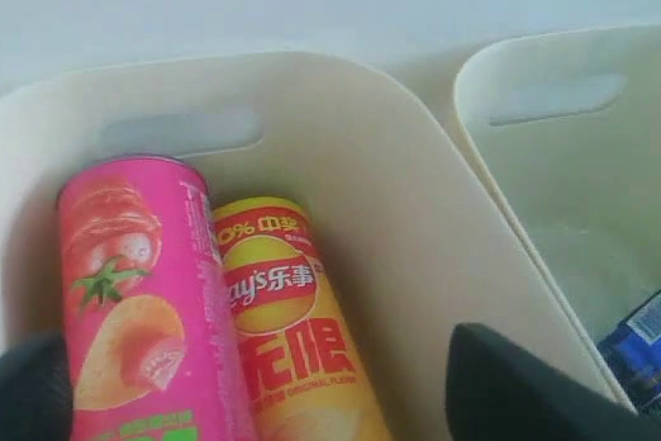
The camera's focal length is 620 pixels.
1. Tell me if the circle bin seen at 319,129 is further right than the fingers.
yes
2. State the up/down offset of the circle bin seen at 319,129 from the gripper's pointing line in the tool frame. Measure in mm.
17 mm up
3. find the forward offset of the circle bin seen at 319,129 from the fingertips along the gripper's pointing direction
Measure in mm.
roughly 167 mm
